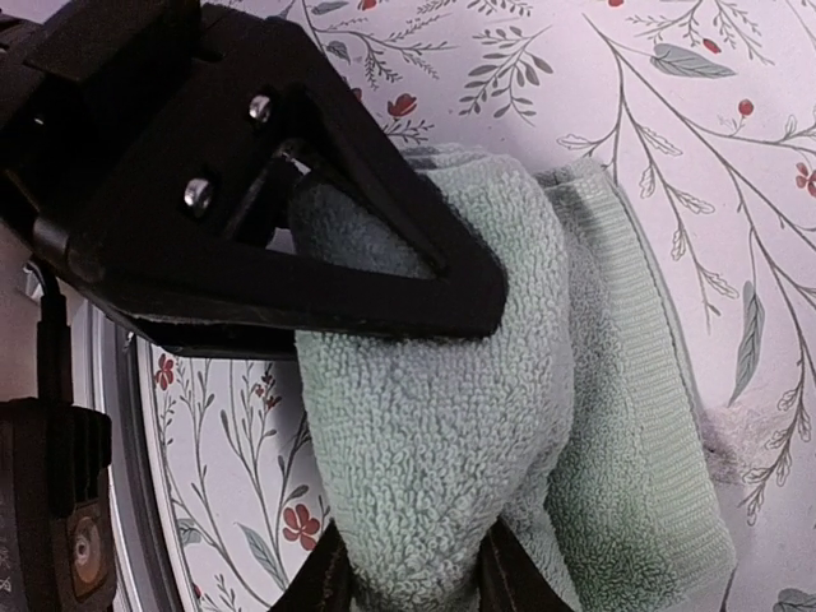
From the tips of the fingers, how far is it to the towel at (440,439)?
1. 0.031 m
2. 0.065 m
1. 0.031 m
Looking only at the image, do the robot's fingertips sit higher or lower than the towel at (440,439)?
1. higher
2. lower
2. lower
